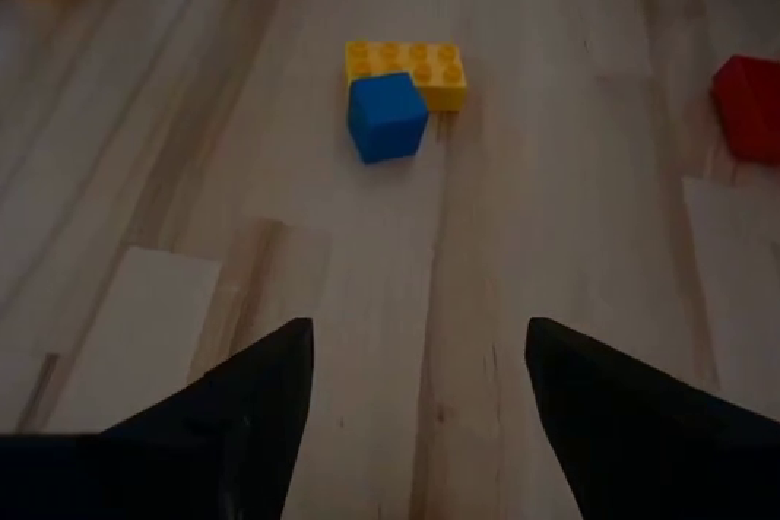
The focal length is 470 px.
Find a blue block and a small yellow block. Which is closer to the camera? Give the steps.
Blue block: pixel (387, 111), depth ≈ 22.0 cm
Small yellow block: pixel (430, 60), depth ≈ 25.3 cm
Compare the depths: 22.0 < 25.3
Closer: blue block
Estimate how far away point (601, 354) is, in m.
0.09
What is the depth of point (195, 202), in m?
0.22
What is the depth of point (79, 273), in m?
0.20
